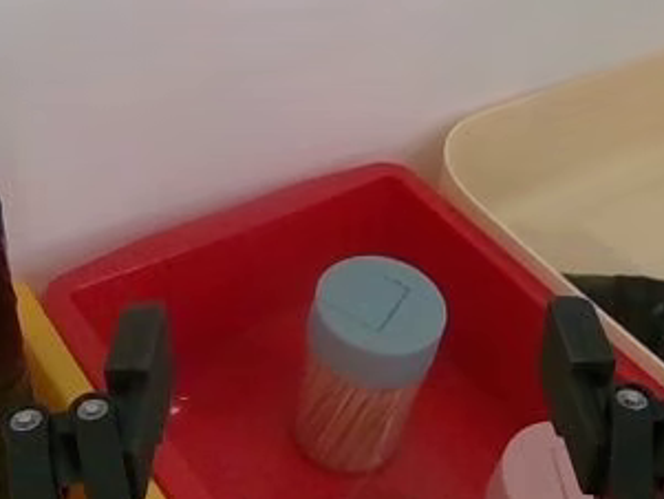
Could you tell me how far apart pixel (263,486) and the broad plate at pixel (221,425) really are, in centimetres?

3.4

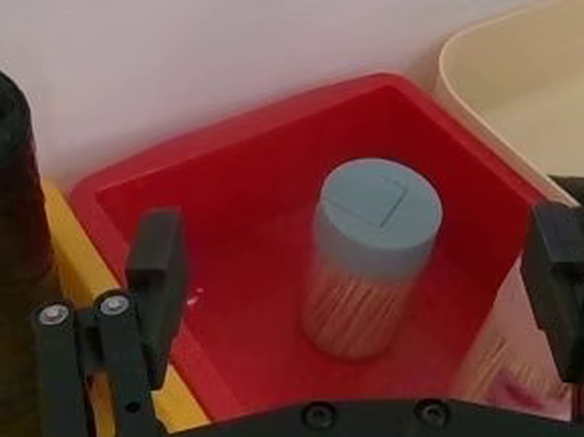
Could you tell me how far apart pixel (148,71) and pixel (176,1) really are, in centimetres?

3.2

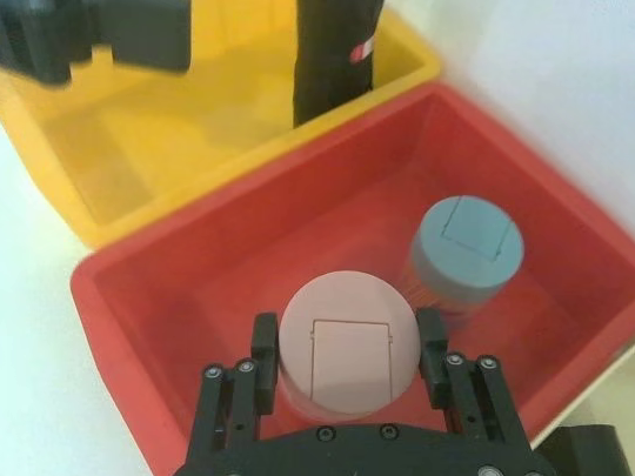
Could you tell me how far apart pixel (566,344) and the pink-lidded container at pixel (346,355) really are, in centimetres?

17.4

